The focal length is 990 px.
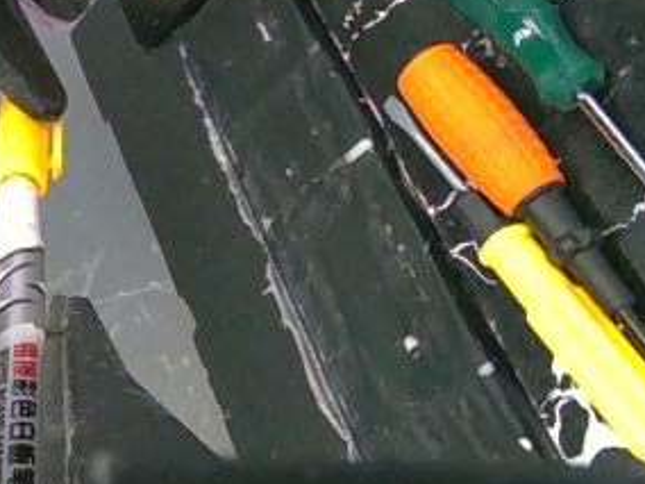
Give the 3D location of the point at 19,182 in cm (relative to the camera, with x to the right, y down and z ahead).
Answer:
(-5.8, -1.1, 18.2)

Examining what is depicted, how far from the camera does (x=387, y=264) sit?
38.6 centimetres

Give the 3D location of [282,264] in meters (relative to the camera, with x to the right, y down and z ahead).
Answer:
(-0.018, 0.009, 0.416)

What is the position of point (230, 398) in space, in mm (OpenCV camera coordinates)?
(-40, 66, 425)

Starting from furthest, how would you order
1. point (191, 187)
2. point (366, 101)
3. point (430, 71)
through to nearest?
point (191, 187)
point (366, 101)
point (430, 71)

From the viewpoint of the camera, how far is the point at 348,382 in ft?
1.29

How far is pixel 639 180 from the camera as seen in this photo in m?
0.33

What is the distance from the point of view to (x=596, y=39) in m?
0.34

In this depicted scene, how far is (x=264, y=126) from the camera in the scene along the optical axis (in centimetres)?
42.8

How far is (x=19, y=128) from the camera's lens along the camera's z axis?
19.4cm

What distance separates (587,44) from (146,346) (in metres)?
0.23

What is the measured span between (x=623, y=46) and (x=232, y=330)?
0.614 ft

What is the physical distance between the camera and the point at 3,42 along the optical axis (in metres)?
0.19

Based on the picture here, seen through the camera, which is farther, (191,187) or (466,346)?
(191,187)

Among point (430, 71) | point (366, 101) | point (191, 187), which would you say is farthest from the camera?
point (191, 187)

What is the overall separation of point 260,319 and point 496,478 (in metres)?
0.38

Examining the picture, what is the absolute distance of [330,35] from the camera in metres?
0.41

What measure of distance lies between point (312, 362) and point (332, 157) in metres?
0.08

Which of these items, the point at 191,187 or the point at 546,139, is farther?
the point at 191,187

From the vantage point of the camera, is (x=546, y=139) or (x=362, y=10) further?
(x=362, y=10)

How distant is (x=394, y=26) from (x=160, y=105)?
0.13 metres

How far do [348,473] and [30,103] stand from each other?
0.560 ft

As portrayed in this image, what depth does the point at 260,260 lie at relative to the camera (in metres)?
0.42
